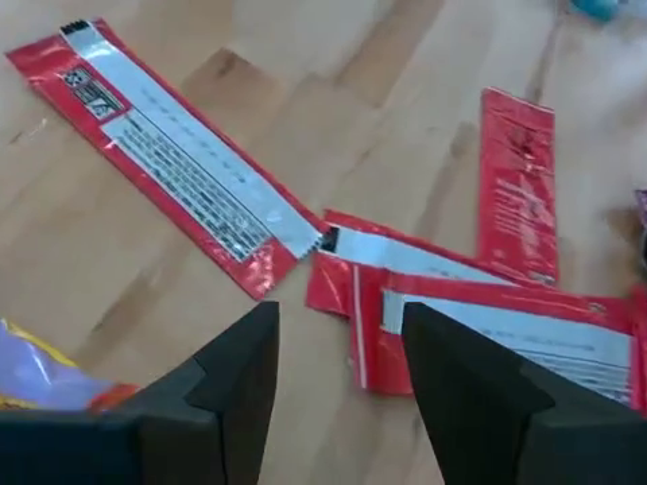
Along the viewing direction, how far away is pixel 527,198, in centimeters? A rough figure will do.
25 cm
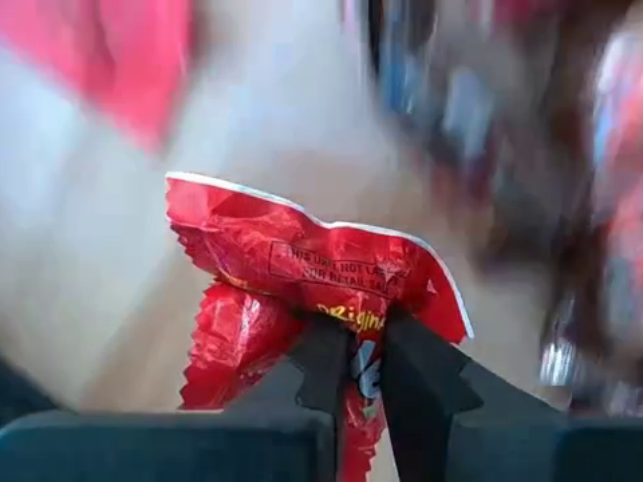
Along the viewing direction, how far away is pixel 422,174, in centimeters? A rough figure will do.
12 cm
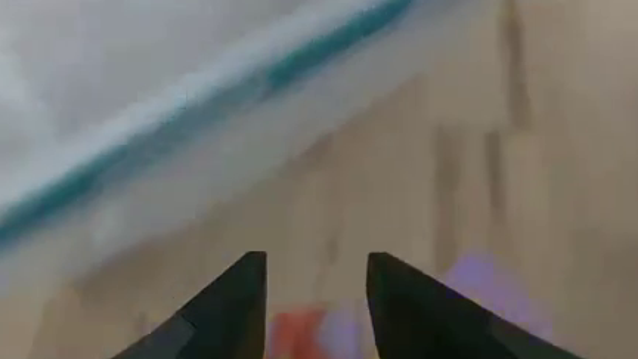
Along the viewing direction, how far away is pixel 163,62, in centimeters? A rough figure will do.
22 cm
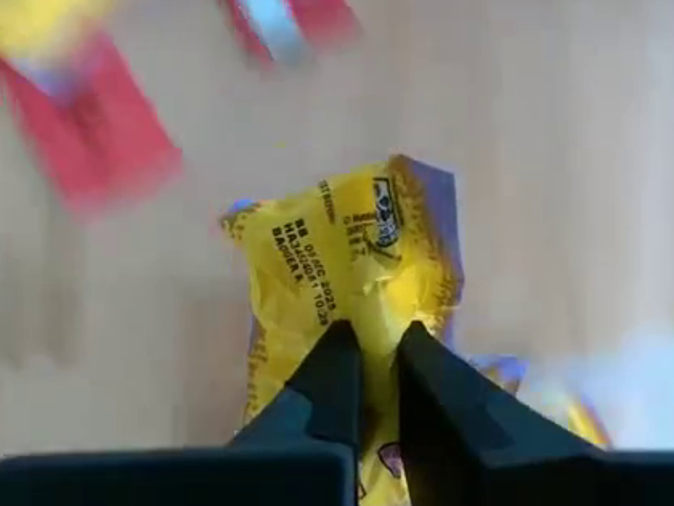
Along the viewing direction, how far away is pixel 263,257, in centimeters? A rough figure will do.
11 cm
